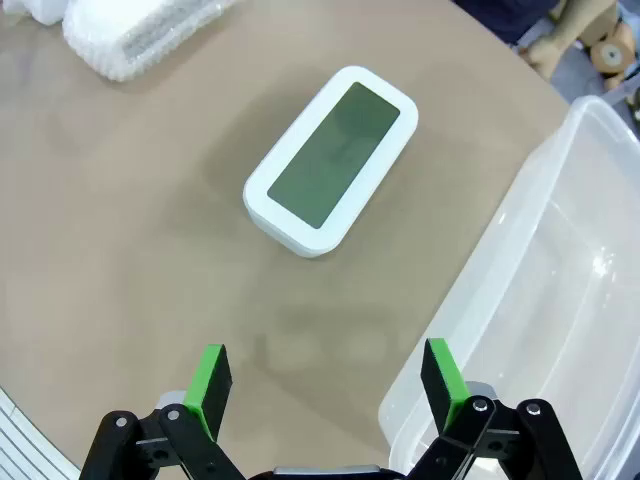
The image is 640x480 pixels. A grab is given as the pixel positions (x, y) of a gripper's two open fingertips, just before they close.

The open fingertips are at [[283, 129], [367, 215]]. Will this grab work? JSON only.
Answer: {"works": true}

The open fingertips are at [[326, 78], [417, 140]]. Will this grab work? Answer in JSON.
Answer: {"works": false, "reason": "off_balance"}

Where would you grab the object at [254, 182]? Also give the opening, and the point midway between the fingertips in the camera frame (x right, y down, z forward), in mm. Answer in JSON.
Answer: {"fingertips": [[281, 131], [380, 200]], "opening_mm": 90, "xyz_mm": [7, -60, 264]}

